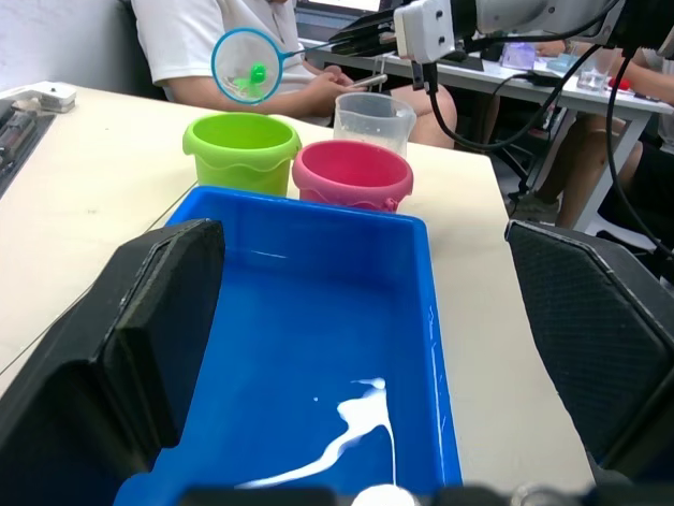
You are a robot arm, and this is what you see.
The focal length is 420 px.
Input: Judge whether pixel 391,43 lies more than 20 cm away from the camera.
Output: Yes.
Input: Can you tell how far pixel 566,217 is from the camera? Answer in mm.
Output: 1316 mm.
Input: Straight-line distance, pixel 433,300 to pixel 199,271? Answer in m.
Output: 0.197 m.
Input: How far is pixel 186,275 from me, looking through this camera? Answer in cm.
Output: 7.1 cm.
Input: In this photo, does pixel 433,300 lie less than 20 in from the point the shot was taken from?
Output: Yes.
